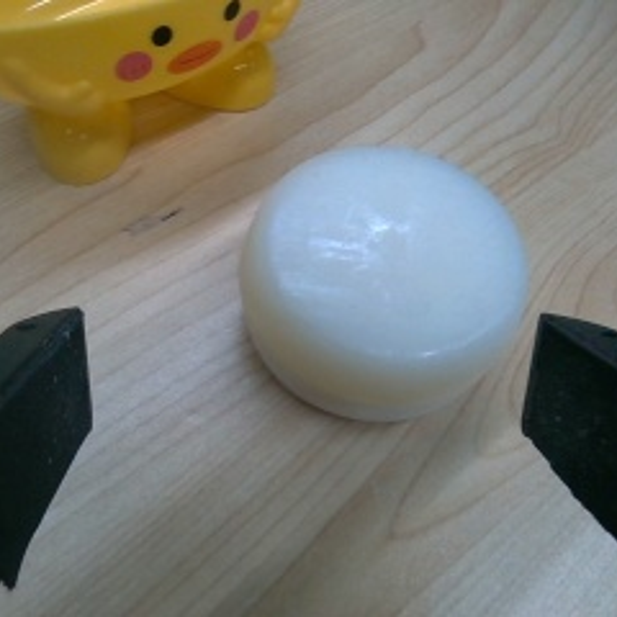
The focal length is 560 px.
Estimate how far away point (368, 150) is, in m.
0.14
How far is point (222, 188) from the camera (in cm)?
17.7
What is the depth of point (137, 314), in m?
0.15
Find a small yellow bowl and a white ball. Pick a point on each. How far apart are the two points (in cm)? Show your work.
Small yellow bowl: at (68, 57), depth ≈ 13.3 cm
White ball: at (386, 263), depth ≈ 12.2 cm
Difference in the image plane ≈ 8.9 cm
Depth difference = 13.3 - 12.2 = 1.1 cm
Straight-line distance = √(difference in the image plane² + depth difference²) = √(8.9² + 1.1²) = 9.0 cm
